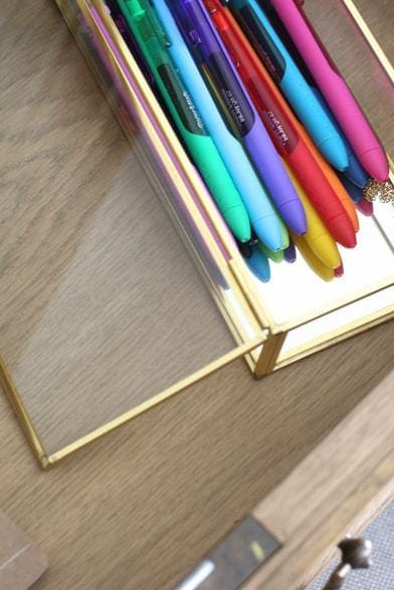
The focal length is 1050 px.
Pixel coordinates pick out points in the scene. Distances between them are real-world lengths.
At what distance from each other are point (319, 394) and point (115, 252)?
0.37 ft

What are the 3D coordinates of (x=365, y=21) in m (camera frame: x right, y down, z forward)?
(0.09, -0.15, 0.55)

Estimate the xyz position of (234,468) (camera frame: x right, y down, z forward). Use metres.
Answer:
(0.02, 0.07, 0.45)

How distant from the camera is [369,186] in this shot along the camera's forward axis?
50 cm

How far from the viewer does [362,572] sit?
2.50 feet

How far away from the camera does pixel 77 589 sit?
0.43 metres

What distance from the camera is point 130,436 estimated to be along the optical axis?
0.46 metres

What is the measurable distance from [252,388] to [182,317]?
0.05 metres

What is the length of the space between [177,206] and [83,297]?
0.20 ft

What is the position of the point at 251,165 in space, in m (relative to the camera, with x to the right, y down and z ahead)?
(0.03, -0.06, 0.48)

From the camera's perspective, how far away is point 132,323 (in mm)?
465

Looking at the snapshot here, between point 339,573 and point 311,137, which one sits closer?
point 339,573

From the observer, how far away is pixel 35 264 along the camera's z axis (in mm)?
477

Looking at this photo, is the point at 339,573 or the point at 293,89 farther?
the point at 293,89

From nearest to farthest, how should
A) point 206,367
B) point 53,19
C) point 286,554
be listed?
point 286,554, point 206,367, point 53,19

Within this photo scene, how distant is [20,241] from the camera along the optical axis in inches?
18.9

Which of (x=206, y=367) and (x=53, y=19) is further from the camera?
(x=53, y=19)

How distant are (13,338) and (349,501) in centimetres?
18

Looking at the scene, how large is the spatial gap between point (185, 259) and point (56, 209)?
0.23ft

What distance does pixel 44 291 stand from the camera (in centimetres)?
47

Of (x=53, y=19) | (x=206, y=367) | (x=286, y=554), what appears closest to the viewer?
(x=286, y=554)

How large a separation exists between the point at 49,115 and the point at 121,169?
5cm

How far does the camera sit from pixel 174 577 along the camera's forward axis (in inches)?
16.9
